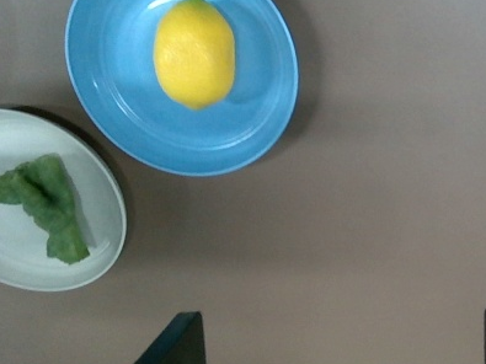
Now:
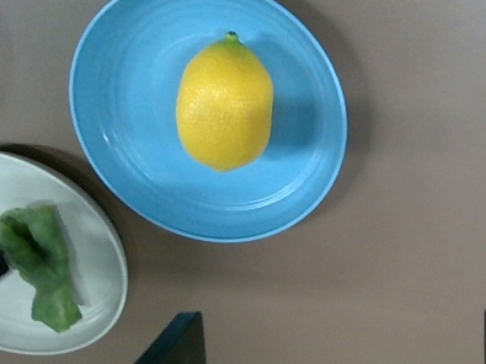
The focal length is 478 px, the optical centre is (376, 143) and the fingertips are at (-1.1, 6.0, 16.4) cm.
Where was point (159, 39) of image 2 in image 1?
[139, 3]
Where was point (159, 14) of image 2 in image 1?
out of view
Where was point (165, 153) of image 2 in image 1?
[146, 98]
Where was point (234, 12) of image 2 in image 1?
out of view
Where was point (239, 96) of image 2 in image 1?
[202, 39]
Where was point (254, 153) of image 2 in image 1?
[220, 89]
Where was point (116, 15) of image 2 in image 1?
out of view
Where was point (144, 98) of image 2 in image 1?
[128, 53]
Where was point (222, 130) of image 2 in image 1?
[191, 69]
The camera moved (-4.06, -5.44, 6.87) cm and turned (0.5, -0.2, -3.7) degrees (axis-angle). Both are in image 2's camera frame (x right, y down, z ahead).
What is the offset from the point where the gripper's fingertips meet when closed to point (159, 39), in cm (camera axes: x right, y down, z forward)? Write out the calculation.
Same point in image 1: (139, 3)
Lens distortion: small
With the camera's turn undone = (139, 3) rotated by (-0.5, 0.2, 3.7) degrees = (151, -7)
Parallax in y = -7 - 39 = -46 px
Pixels from centre = -7 - 143 = -150 px
Depth = (focal length · move down - pixels from centre · move ahead) / parallax = (478 · (-5.44) - (-150) · 6.87) / (-46) = (-2600.32 - (-1030.5)) / (-46) = -1569.82 / (-46) = 34.1 cm
Right of the camera = (x - centre x) · depth / focal length = (159 - 376) · 34.1 / 478 = -15.5 cm
Down from the camera = (y - centre y) · depth / focal length = (39 - 143) · 34.1 / 478 = -7.4 cm
From the fingertips = (right, down, depth) - fingertips = (-15.5, -7.4, 34.1) - (-1.1, 6.0, 16.4) = (-14.4, -13.4, 17.7) cm
Between the fingers? no
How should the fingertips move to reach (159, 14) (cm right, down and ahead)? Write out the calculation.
Same point in image 1: out of view, so can't triangulate
Estimated depth ≈ 31.9 cm
Right of the camera = (x - centre x) · depth / focal length = (159 - 376) · 31.9 / 478 = -14.5 cm
Down from the camera = (y - centre y) · depth / focal length = (14 - 143) · 31.9 / 478 = -8.6 cm
From the fingertips = (right, down, depth) - fingertips = (-14.5, -8.6, 31.9) - (-1.1, 6.0, 16.4) = (-13.4, -14.6, 15.5) cm
Between the fingers? no
